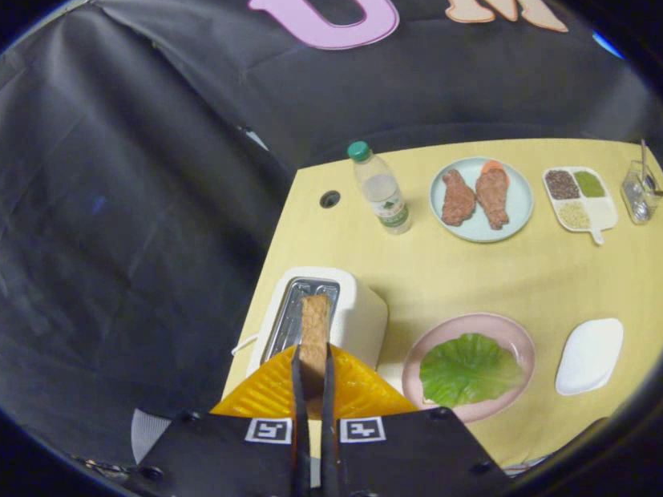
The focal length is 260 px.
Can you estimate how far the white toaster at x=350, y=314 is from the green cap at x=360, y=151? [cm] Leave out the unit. 24.2
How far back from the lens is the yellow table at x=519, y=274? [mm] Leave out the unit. 356
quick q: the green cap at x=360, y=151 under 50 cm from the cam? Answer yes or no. yes
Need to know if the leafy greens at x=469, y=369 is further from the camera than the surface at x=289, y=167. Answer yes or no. no
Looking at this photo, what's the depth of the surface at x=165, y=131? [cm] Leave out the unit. 51.0
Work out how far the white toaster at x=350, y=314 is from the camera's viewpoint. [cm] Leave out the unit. 28.9
